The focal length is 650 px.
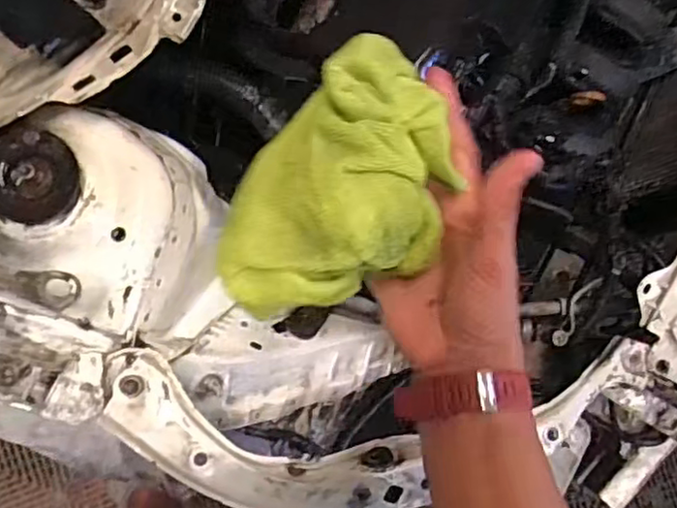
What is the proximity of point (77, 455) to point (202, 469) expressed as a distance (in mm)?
355

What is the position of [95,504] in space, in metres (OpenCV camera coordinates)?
(-0.467, 0.482, 1.281)

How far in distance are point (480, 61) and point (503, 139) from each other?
0.075 m

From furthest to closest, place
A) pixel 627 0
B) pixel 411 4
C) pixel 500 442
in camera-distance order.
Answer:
pixel 627 0
pixel 411 4
pixel 500 442

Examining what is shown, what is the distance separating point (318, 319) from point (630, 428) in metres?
0.472

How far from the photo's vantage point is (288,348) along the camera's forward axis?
608mm

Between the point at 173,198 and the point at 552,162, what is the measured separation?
339 millimetres

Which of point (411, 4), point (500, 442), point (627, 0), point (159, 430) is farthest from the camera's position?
point (627, 0)

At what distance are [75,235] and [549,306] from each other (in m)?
0.501

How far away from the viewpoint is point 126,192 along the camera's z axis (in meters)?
0.489

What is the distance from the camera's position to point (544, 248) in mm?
1125

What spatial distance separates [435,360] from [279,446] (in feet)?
1.006

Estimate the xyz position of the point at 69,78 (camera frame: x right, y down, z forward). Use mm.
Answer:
(-190, -124, 471)

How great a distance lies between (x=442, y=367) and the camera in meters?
0.371

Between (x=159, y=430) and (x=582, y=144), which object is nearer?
(x=159, y=430)

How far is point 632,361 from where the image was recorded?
652mm

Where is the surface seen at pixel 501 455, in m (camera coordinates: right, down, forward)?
(0.089, 0.110, 0.348)

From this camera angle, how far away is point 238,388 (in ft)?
1.915

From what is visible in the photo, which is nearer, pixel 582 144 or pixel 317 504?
pixel 317 504

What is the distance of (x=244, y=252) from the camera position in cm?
35.0

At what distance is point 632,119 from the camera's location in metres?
1.098

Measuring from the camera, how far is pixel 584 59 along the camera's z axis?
64.9 cm
